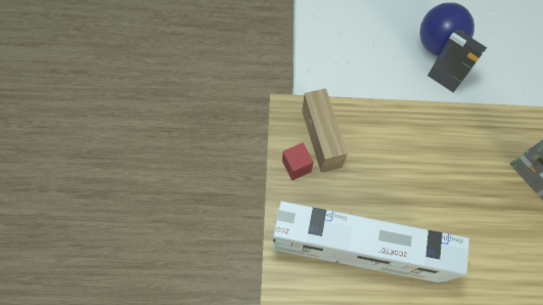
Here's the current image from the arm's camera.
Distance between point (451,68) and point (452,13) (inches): 2.1
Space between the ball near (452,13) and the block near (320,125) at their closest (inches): 5.1
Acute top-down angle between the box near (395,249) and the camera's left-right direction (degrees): 12
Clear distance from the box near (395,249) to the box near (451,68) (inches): 7.0
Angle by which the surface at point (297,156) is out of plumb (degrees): 90
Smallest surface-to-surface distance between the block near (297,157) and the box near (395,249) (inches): 1.6
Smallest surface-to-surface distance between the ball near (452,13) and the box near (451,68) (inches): 0.2
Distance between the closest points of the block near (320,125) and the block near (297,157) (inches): 0.4
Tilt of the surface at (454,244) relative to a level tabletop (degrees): 0
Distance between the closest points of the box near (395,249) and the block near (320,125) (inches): 2.2
